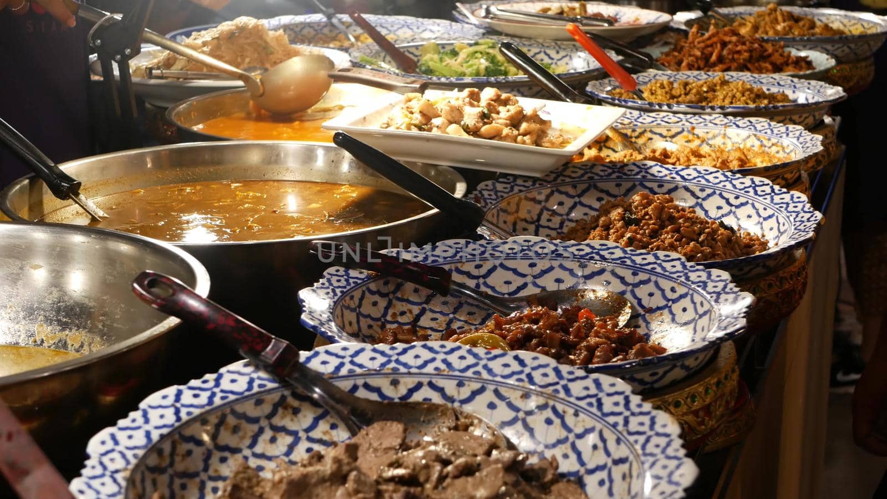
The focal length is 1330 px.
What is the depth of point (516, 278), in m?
1.090
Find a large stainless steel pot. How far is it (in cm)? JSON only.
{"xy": [239, 105], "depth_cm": 165.9}
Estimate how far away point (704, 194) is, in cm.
133.5
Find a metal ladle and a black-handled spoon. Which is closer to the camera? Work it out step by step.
Metal ladle: pixel (295, 369), depth ≈ 84.6 cm
Black-handled spoon: pixel (465, 291), depth ≈ 104.7 cm
Comparison: 84.6 < 104.7
Closer to the camera: metal ladle
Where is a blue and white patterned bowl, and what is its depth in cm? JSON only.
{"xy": [533, 269], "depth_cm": 109.2}
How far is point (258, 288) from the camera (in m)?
0.996
